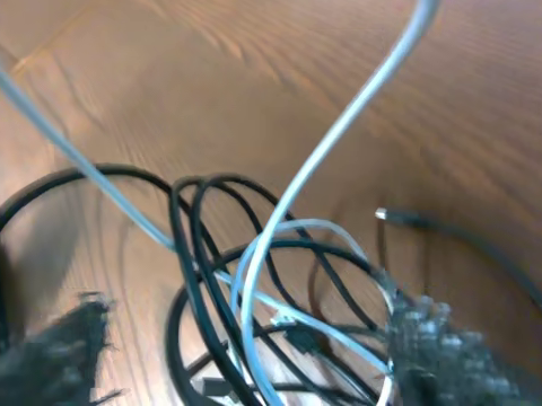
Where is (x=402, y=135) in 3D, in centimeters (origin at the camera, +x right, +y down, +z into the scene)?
(10.2, -5.3, 29.5)

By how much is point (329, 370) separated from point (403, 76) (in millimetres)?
245

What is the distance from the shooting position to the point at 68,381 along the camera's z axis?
0.077m

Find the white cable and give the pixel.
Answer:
(337,125)

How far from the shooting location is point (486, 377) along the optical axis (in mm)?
61

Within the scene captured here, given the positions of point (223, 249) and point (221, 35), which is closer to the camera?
point (223, 249)

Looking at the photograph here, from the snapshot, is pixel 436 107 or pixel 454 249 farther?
pixel 436 107

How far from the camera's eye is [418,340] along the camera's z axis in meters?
0.082

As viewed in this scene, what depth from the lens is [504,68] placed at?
291 mm

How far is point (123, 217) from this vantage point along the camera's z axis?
1.227 ft

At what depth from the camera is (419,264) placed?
0.244 metres

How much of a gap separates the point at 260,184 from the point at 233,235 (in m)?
0.052

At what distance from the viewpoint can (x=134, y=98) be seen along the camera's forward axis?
47.9 cm

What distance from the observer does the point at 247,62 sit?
0.419 m

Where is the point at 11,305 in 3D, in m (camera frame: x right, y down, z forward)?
(-0.284, 0.112, 0.375)

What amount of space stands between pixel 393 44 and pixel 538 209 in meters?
0.193

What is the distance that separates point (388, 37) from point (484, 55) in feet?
0.283

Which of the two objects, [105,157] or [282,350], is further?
[105,157]
